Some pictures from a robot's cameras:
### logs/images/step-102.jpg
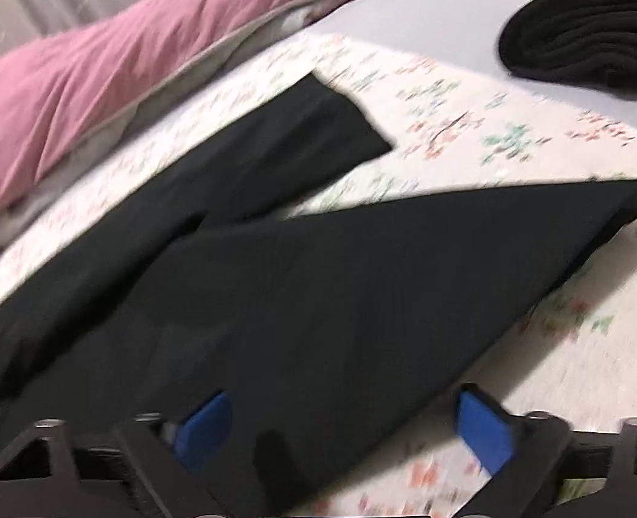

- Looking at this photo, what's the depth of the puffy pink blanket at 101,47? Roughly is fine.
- 64 centimetres.
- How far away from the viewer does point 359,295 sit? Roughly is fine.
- 18 centimetres.
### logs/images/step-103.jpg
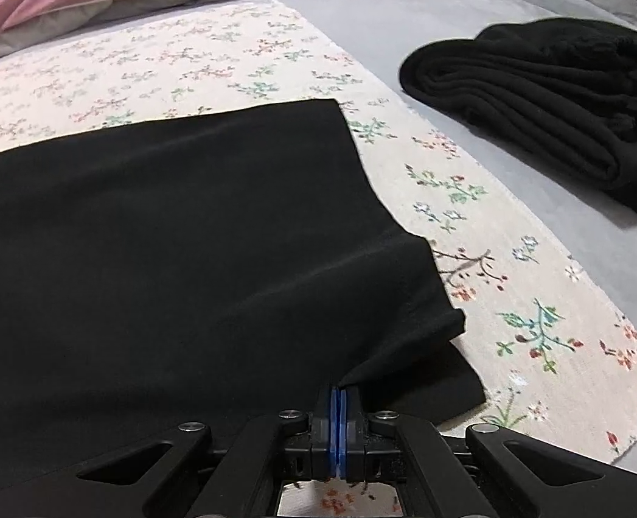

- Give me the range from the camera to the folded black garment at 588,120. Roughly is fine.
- 25 centimetres.
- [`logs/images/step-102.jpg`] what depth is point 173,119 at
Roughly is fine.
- 62 centimetres.
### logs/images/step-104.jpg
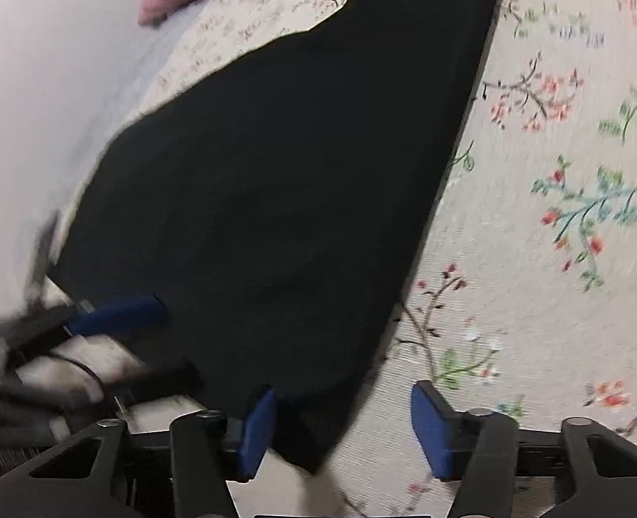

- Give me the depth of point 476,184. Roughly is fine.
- 17 centimetres.
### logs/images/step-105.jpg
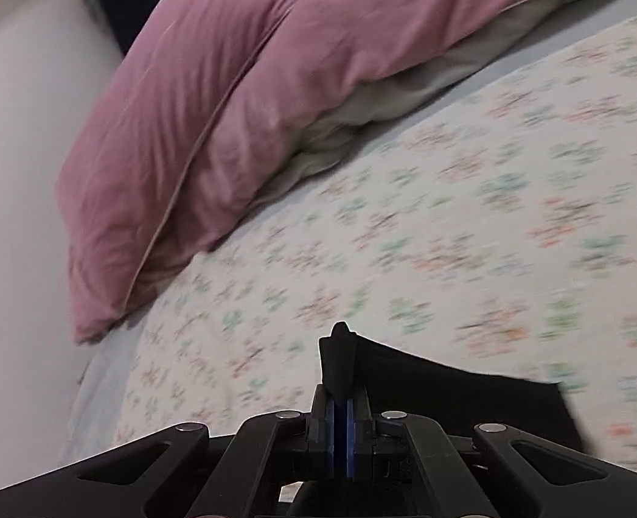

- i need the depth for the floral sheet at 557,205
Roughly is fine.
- 32 centimetres.
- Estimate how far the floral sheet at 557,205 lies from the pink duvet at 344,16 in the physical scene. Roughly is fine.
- 38 centimetres.
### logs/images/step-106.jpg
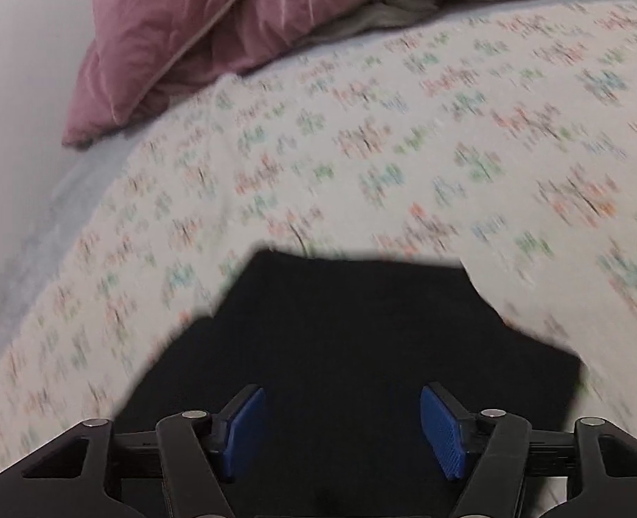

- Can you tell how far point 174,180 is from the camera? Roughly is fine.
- 54 centimetres.
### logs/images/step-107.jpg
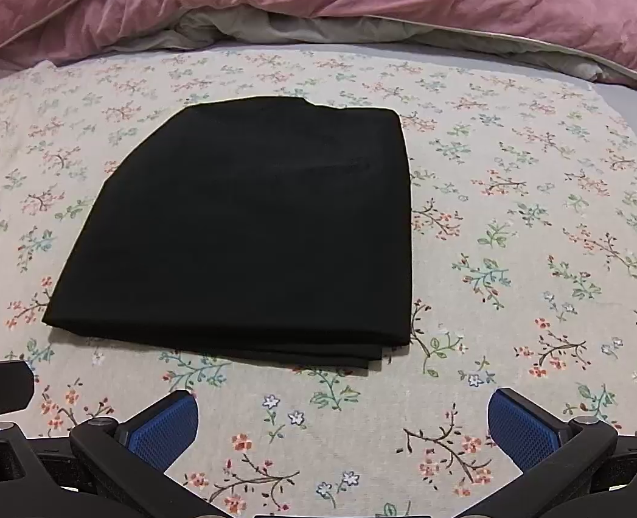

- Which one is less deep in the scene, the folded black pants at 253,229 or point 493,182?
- The folded black pants at 253,229.
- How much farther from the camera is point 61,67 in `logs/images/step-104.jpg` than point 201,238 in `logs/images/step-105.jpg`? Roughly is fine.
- 15 centimetres.
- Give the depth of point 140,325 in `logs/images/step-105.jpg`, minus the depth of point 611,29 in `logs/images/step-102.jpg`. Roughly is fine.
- 63 centimetres.
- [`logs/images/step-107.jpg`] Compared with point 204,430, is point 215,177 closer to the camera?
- No.
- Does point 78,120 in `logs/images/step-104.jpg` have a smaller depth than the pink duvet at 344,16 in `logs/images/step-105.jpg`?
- No.
